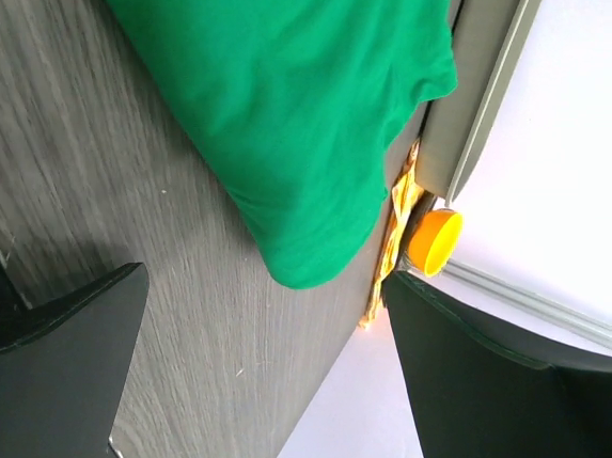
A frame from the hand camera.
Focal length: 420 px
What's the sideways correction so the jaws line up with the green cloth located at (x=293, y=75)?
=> Right by 0.4 inches
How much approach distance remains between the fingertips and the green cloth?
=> Approximately 1.8 inches
